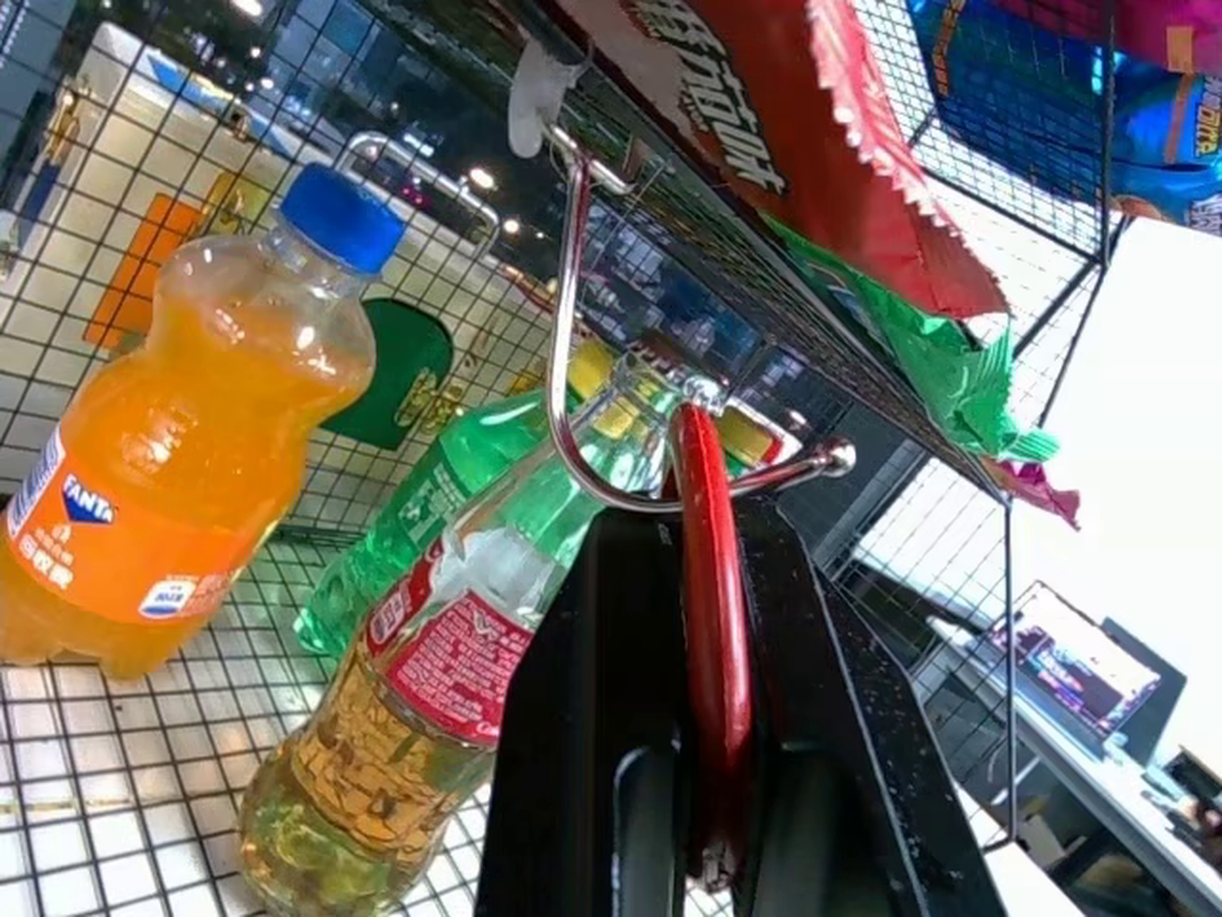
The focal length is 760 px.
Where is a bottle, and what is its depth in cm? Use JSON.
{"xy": [167, 472], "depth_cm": 19.1}
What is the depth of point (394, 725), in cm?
18.1
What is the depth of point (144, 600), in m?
0.202
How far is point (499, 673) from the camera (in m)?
0.177
